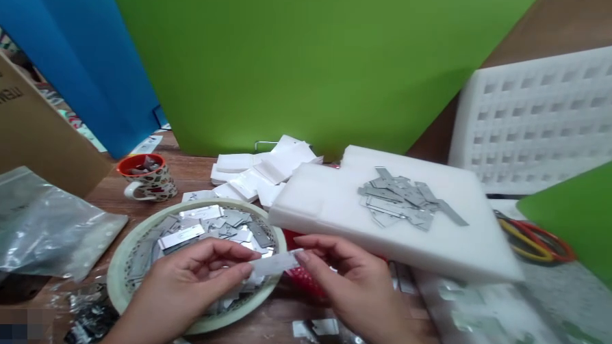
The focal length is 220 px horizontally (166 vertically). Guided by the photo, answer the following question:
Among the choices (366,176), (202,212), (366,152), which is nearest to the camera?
(202,212)

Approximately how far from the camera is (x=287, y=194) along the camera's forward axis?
12.90 inches

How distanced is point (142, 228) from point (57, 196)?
0.183 meters

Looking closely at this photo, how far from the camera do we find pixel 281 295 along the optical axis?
0.336 meters

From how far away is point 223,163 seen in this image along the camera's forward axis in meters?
0.509

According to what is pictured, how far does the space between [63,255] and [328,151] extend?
56.9cm

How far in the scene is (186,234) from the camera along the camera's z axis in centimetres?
30.7

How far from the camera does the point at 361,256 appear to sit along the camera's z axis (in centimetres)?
20.5

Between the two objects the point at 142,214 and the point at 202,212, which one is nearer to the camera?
the point at 202,212

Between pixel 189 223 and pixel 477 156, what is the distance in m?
0.594

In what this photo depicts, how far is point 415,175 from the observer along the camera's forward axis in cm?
43.9

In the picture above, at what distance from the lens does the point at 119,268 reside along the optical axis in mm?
249

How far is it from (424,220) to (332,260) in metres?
0.179

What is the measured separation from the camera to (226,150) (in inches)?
21.86

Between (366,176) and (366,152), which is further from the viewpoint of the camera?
(366,152)

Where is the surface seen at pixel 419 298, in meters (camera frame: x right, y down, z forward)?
(0.185, 0.276, 0.363)

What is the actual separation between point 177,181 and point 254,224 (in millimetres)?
281

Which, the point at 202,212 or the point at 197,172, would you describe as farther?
the point at 197,172

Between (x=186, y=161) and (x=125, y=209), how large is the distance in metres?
0.212

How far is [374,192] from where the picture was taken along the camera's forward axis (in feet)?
1.201

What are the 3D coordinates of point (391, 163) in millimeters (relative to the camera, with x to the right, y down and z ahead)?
(172, -23, 467)

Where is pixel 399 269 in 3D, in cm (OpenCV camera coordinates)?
(16.6, 23.5, 40.1)

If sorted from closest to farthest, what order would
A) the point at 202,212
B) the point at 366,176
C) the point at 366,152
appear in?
the point at 202,212, the point at 366,176, the point at 366,152
